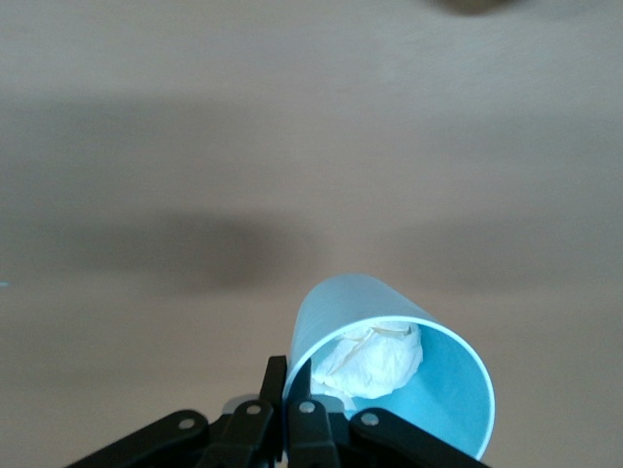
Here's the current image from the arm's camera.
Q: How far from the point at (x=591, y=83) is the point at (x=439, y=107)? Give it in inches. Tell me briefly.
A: Straight line: 4.7 in.
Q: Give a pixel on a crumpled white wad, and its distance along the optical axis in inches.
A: (x=377, y=364), 7.3 in
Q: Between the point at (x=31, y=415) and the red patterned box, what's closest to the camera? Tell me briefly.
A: I can't see the red patterned box here.
